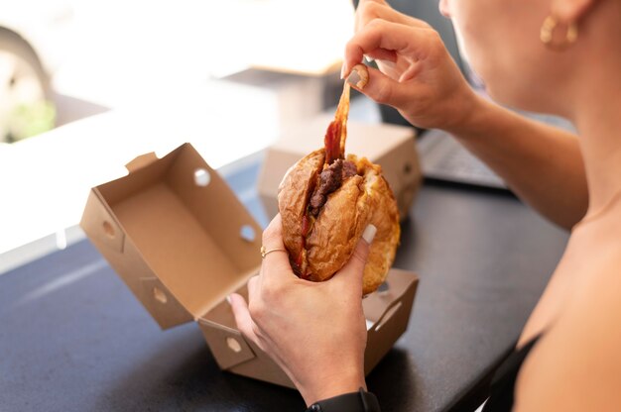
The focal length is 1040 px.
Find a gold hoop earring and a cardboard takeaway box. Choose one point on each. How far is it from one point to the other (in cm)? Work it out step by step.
Gold hoop earring: pixel (551, 32), depth: about 60.8 cm
Cardboard takeaway box: pixel (205, 257), depth: about 81.0 cm
Difference across the image: about 26.3 cm
Depth difference = 81.0 - 60.8 = 20.2 cm
Total distance = sqrt(difference across the image^2 + depth difference^2) = sqrt(26.3^2 + 20.2^2) = 33.2 cm
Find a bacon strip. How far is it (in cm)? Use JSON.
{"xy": [341, 120], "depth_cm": 70.2}
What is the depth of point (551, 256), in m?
0.902
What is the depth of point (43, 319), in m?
0.819
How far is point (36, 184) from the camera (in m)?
0.945
